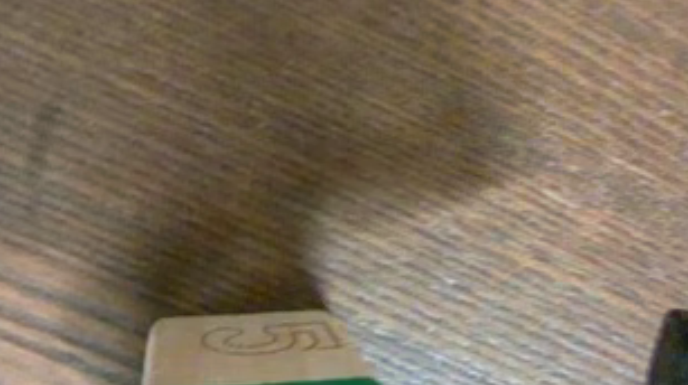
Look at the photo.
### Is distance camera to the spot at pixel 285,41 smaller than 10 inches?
Yes.

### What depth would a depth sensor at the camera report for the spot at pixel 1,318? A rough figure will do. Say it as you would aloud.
Four inches.

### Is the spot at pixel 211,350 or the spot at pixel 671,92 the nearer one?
The spot at pixel 211,350.

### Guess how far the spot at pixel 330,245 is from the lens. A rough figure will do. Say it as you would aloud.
Five inches.

